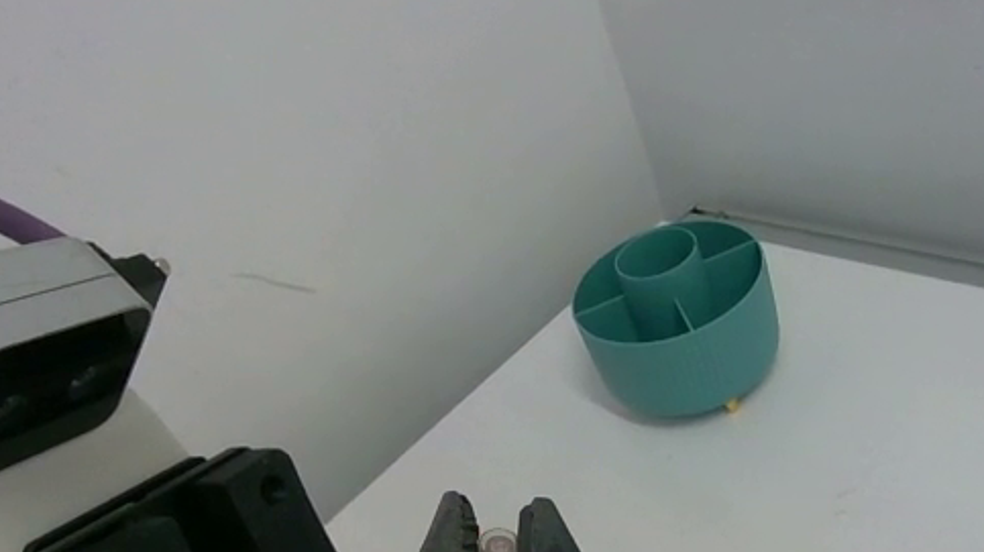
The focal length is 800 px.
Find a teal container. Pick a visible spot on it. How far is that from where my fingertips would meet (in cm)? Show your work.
Where the fingertips would meet: at (500, 521), depth ≈ 14.9 cm
Teal container: at (675, 312), depth ≈ 58.1 cm
Ahead = object depth - fingertip depth = 58.1 - 14.9 = 43.2 cm
Right of the fingertips ≈ 12.0 cm
Down from the fingertips ≈ -8.3 cm
Straight-line distance = √(ahead² + right² + down²) = √(43.2² + 12.0² + (-8.3)²) = 45.6 cm
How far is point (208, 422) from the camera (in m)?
0.69
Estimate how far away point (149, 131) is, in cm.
60.0
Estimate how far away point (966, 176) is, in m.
0.64
